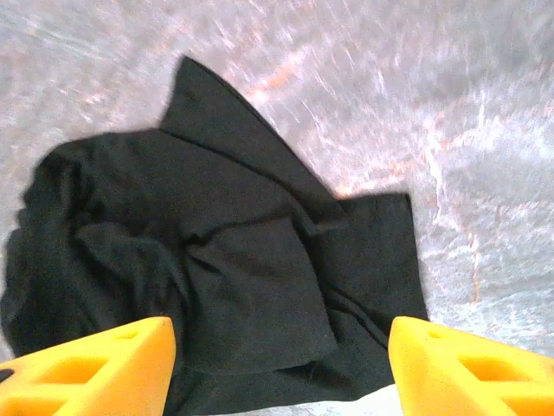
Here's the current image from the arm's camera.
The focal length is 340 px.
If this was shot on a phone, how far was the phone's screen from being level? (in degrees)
29

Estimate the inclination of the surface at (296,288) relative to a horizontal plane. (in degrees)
18

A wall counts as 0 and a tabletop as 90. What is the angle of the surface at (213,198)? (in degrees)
62

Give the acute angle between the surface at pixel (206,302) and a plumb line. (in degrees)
83

